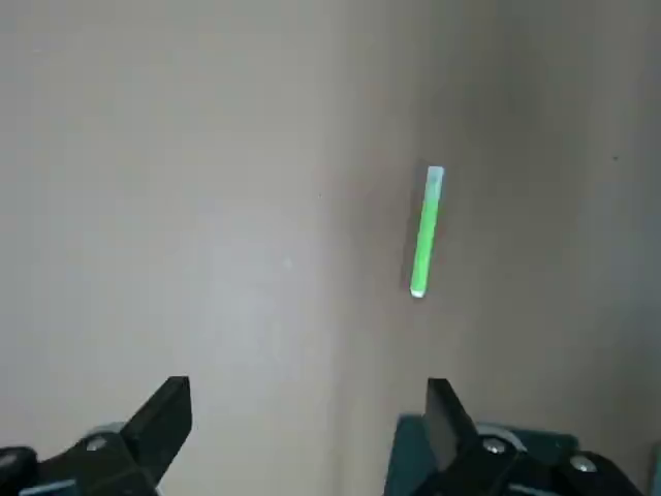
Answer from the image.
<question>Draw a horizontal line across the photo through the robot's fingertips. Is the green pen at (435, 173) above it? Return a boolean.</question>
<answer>True.</answer>
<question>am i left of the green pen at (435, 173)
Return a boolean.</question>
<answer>True</answer>
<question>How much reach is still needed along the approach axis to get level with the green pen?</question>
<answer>26.1 cm.</answer>
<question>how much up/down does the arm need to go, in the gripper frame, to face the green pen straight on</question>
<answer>Up 9.9 cm.</answer>
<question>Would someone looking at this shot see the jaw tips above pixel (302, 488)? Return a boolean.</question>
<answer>True.</answer>
